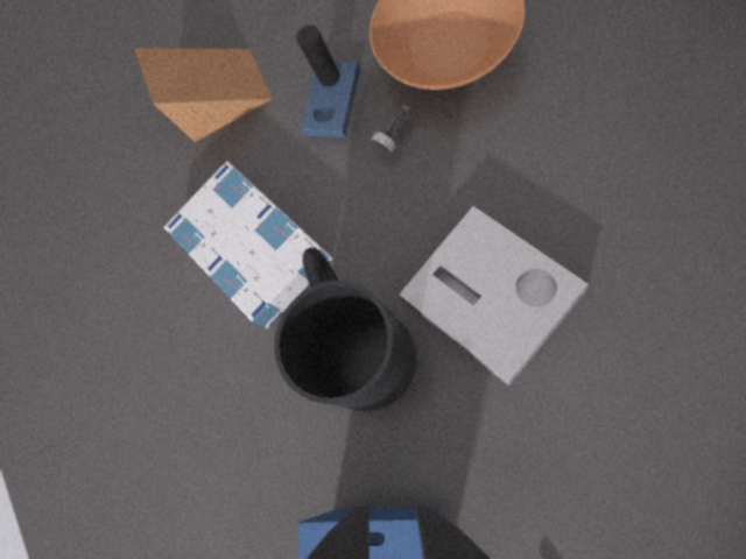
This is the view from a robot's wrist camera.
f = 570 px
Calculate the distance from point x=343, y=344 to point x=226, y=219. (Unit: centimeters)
Roughly 12.6 cm
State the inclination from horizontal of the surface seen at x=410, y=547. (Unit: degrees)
Roughly 0 degrees
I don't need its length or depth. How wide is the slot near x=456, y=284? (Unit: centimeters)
Roughly 0.8 cm
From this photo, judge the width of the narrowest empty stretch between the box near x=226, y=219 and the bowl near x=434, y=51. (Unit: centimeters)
Roughly 12.5 cm
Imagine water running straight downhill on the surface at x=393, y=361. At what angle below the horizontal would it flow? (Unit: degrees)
Roughly 89 degrees
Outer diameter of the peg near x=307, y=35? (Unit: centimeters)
Roughly 1.7 cm
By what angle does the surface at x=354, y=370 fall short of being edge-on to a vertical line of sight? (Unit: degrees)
Roughly 90 degrees
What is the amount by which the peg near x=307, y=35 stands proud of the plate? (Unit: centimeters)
Roughly 4.9 cm
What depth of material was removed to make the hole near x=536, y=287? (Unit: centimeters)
Roughly 1.0 cm
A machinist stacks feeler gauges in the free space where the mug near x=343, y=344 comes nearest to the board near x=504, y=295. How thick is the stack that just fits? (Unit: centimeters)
Roughly 1.2 cm
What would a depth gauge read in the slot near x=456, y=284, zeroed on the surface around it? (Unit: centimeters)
Roughly 1.6 cm
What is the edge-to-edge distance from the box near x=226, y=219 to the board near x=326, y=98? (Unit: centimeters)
Roughly 5.6 cm
